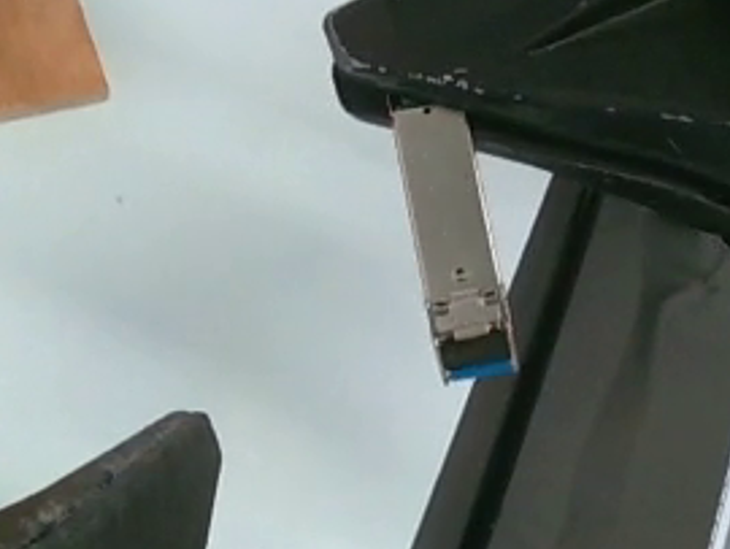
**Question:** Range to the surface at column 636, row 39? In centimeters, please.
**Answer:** 18.2

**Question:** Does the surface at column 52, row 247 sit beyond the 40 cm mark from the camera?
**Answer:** Yes.

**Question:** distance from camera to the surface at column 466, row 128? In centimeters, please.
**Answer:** 19.1

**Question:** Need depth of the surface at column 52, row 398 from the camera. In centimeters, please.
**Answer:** 47.7

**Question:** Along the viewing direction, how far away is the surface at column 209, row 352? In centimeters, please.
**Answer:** 50.0

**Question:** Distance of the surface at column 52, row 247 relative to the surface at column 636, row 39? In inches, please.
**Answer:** 14.4

